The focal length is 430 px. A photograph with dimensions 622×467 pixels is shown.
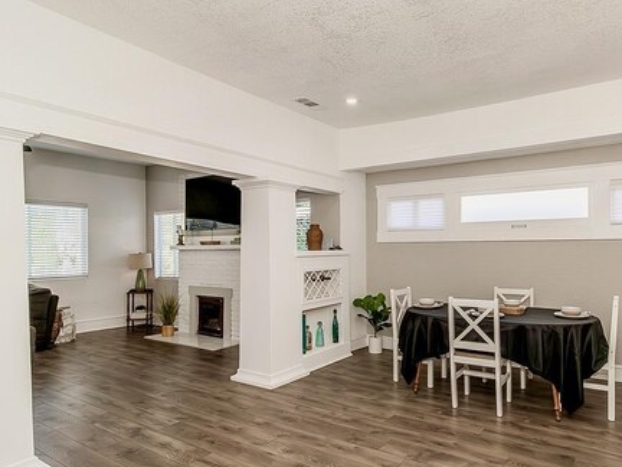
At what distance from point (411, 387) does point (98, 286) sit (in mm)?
6013

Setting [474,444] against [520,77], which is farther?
[520,77]

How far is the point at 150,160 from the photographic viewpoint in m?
3.66

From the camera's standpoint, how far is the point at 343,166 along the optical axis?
212 inches

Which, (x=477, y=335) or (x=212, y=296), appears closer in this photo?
(x=477, y=335)

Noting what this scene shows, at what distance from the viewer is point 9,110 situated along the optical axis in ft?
9.21

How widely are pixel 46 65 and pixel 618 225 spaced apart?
190 inches

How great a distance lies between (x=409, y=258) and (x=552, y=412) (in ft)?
8.22

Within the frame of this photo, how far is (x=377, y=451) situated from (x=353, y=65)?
2.93 m

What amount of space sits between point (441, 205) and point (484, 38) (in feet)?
7.88

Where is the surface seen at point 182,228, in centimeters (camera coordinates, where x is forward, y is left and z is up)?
(782, 218, 7)

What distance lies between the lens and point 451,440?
2836 mm

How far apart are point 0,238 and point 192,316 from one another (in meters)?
4.66

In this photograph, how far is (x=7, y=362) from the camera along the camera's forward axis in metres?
2.73

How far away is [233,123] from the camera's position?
4106mm

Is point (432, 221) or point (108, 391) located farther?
point (432, 221)

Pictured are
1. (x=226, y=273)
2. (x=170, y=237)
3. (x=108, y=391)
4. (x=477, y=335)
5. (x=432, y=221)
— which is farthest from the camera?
(x=170, y=237)

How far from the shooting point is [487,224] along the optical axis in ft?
15.4

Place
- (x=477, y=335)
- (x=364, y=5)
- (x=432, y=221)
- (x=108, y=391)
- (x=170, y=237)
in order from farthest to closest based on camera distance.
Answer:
(x=170, y=237)
(x=432, y=221)
(x=108, y=391)
(x=477, y=335)
(x=364, y=5)

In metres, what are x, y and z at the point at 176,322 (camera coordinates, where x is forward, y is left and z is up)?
(7.51, 2.22, -1.51)

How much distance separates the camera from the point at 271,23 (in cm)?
298

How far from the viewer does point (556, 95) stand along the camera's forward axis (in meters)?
3.87

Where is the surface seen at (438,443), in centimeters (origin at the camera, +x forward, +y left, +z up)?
(281, -89, -146)
